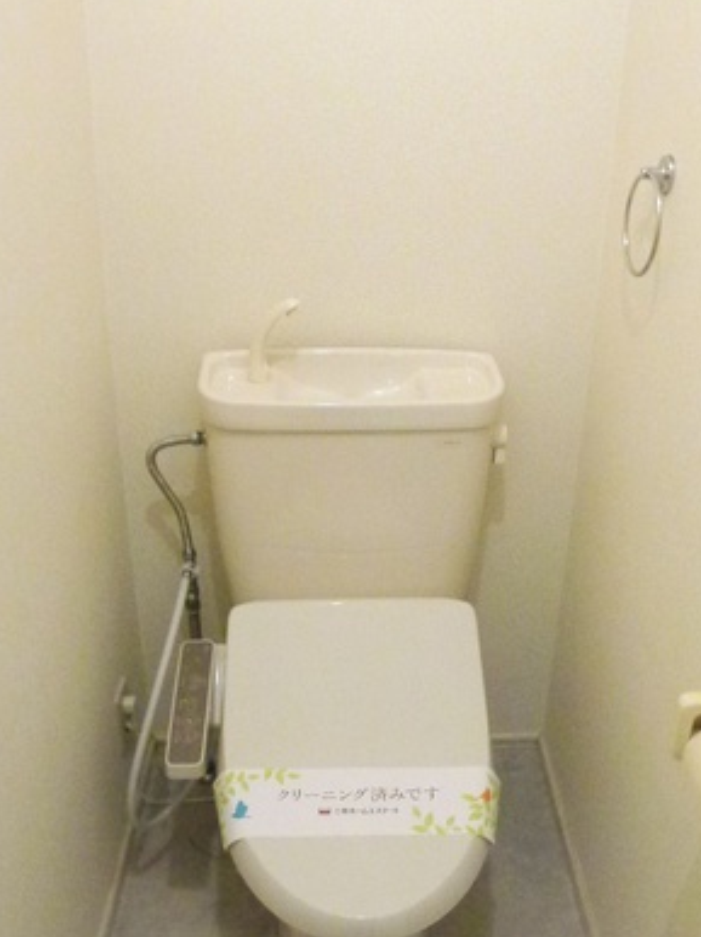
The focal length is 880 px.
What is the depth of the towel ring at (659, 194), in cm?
114.0
